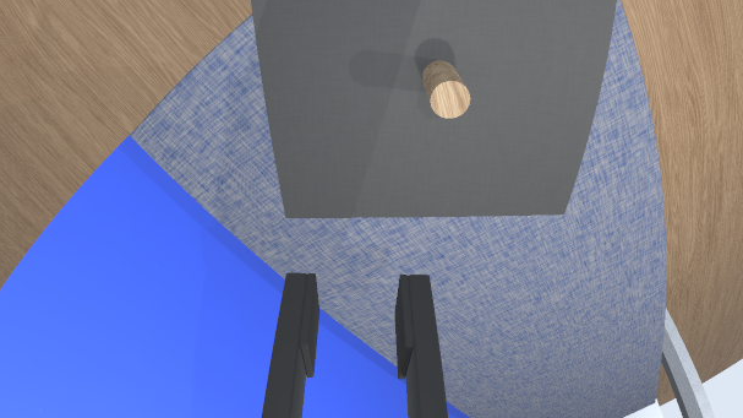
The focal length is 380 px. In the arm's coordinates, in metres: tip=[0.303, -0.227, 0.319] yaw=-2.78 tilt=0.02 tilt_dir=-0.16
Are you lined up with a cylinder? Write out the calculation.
Cylinder: at (446, 90)
Spot straight below the gripper: (367, 38)
Error right in the image ~ 0.069 m
Error up in the image ~ -0.028 m
Image right, in the arm's axes = (cos(yaw), sin(yaw)) = (cos(-2.78), sin(-2.78)) = (-0.935, -0.354)
Image up, in the arm's axes = (-sin(yaw), cos(yaw)) = (0.354, -0.935)
Move = error right * image right + error up * image up = 0.069 * (-0.935, -0.354) + (-0.028) * (0.354, -0.935) = (-0.074, 0.002) m
New position = tip + move = (0.303, -0.227) + (-0.074, 0.002) = (0.229, -0.225) m
Length of the move = sqrt((-0.074)**2 + 0.002**2) = 0.074 m
Lined up (within 0.02 m)? 0.074 >= 0.02, so no
